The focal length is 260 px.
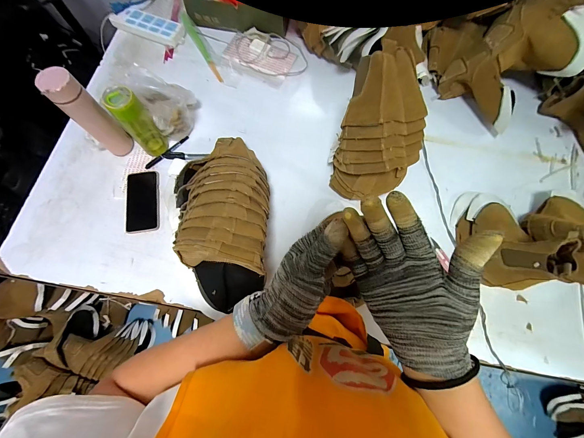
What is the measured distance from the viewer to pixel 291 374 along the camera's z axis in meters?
0.24

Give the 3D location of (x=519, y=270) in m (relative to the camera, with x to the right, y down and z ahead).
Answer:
(0.473, 0.108, 0.536)

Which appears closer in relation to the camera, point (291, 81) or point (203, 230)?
point (203, 230)

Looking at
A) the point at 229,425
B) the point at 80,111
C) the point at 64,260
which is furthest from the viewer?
the point at 64,260

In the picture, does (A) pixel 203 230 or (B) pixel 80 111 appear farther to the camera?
(B) pixel 80 111

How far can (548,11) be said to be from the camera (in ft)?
2.26

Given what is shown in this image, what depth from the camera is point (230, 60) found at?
2.690 feet

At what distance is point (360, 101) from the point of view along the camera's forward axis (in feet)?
1.67

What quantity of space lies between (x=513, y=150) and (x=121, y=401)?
3.556ft

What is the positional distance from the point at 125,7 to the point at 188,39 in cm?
23.0

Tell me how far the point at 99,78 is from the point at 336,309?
975 millimetres

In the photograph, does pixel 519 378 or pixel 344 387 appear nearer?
pixel 344 387

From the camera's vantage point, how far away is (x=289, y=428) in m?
0.20

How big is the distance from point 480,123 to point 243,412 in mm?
988

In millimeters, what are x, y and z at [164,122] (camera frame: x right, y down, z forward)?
(-300, -228, 606)

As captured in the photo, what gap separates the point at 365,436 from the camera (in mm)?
198

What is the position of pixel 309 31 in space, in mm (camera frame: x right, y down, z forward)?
(54, -581, 798)

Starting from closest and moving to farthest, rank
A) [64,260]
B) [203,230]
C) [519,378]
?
[203,230], [64,260], [519,378]

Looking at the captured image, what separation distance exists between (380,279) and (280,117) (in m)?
0.65

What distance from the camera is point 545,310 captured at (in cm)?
62.6

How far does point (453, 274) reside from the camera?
213 millimetres

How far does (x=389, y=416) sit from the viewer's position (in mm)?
215

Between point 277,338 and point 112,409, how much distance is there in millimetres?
160
